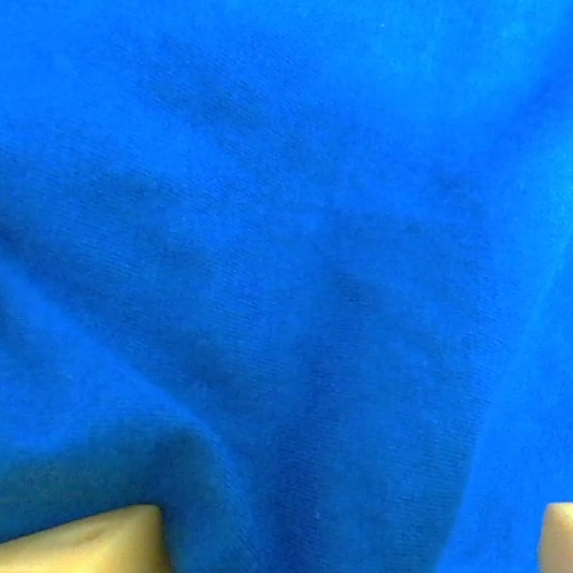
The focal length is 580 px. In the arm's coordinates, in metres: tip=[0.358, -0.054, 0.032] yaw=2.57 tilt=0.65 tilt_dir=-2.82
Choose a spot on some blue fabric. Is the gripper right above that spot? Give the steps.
Blue fabric: at (347, 265)
Spot straight below the gripper: (331, 522)
Offset right in the image ≈ 0.004 m
Offset up in the image ≈ 0.045 m
Image right, in the arm's axes = (cos(yaw), sin(yaw)) = (cos(2.57), sin(2.57)) = (-0.841, 0.541)
Image up, in the arm's axes = (-sin(yaw), cos(yaw)) = (-0.541, -0.841)
Move = offset right · image right + offset up · image up = 0.004 · (-0.841, 0.541) + 0.045 · (-0.541, -0.841) = (-0.028, -0.036) m
Target = tip + move = (0.358, -0.054) + (-0.028, -0.036) = (0.330, -0.090) m
Length of the move = √((-0.028)² + (-0.036)²) = 0.046 m
Lined up (within 0.02 m)? 0.046 ≥ 0.02, so no
